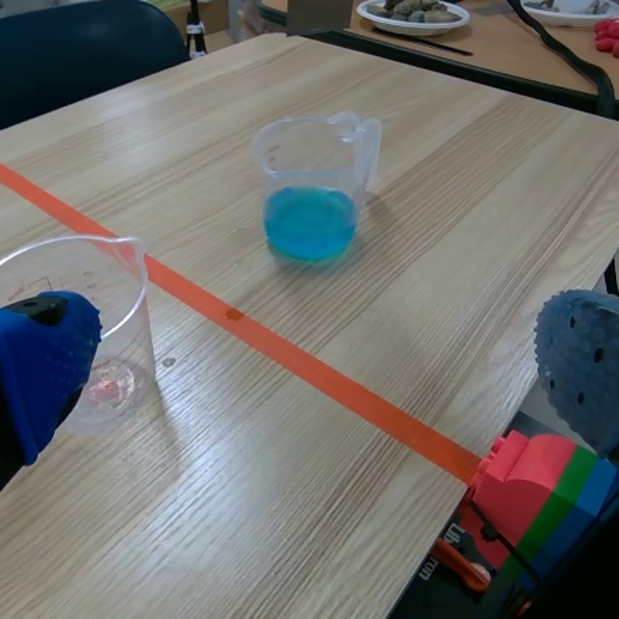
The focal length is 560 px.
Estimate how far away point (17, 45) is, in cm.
69.2
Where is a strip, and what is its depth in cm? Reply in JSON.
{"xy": [449, 456], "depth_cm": 31.1}
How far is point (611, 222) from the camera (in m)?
0.483
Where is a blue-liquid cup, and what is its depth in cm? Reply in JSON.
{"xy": [321, 200], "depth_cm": 40.5}
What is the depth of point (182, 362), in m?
0.364
